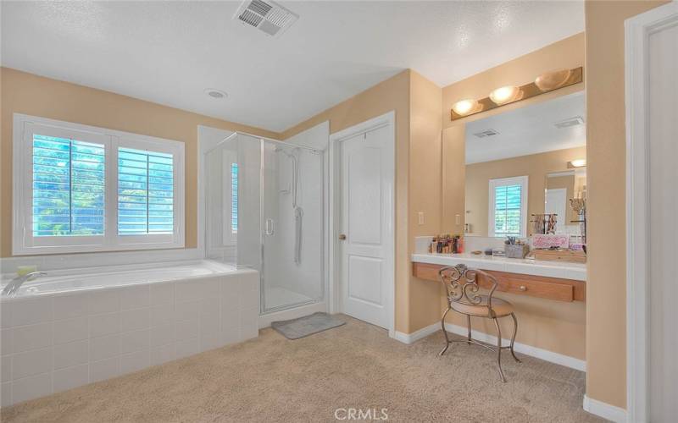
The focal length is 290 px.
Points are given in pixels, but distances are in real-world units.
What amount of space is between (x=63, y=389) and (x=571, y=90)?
421cm

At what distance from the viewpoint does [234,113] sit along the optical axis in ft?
12.2

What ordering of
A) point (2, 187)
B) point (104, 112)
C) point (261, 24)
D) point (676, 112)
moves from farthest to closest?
point (104, 112)
point (2, 187)
point (261, 24)
point (676, 112)

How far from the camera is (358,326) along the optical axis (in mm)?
3049

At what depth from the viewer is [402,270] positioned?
2730 millimetres

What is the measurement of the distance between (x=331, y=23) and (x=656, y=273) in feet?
8.11

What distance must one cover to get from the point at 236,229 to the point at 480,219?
2534 mm

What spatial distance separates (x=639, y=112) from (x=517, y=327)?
1796mm

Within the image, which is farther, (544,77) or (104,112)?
(104,112)

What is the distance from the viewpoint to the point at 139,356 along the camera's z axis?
7.09 feet

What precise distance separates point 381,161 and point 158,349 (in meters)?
2.61

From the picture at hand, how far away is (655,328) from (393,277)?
5.64 feet

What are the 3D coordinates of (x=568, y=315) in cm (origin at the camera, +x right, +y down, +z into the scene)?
(175, 80, 218)

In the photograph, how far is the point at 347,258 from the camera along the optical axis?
3438 millimetres

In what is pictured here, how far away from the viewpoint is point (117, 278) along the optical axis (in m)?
2.89

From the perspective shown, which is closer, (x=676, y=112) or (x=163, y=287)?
(x=676, y=112)

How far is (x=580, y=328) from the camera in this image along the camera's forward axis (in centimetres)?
212

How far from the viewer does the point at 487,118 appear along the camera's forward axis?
2674 mm

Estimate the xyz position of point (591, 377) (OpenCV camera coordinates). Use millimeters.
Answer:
(1479, 977, 1676)

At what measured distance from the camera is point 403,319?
269cm

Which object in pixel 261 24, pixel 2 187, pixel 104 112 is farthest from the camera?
pixel 104 112

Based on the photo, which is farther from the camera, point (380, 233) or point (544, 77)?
point (380, 233)

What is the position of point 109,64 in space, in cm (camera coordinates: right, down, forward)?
(-205, -131, 255)
